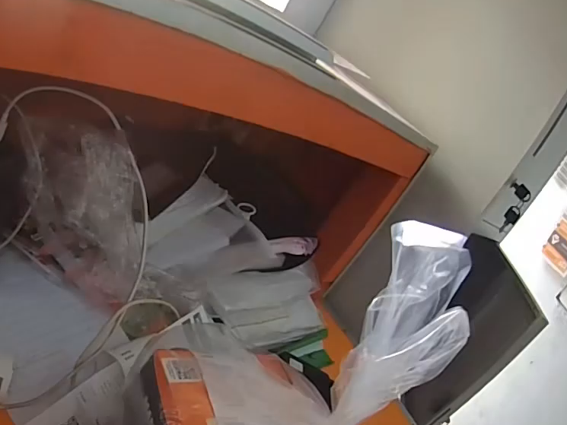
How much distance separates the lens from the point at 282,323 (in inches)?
23.55

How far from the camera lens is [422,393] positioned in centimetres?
81.7

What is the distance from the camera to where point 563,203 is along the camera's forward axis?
2.23m

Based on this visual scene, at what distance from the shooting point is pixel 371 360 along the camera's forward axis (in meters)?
0.22
